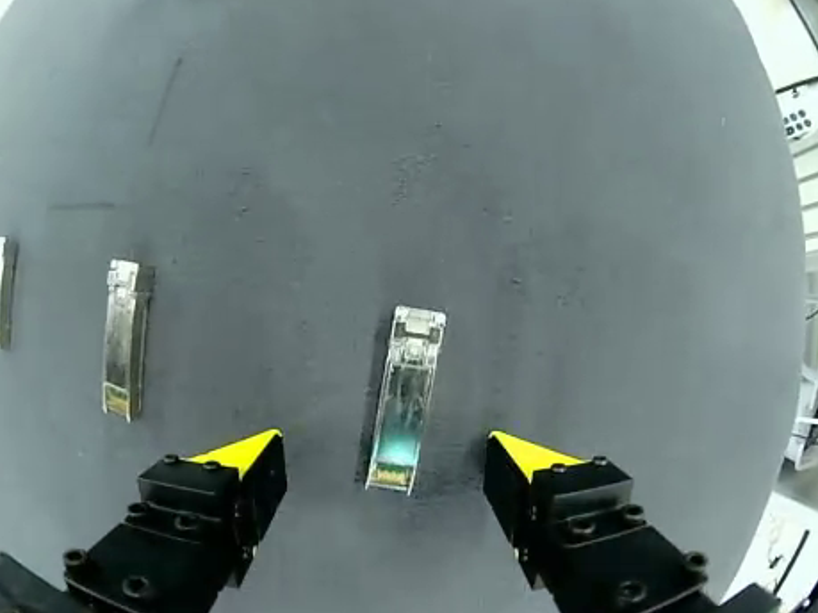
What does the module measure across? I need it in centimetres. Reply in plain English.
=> About 1.6 centimetres across.
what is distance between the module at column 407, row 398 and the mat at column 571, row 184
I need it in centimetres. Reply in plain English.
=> I'd say 9.0 centimetres.
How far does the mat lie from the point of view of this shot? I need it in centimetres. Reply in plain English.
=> Somewhere near 11.5 centimetres.
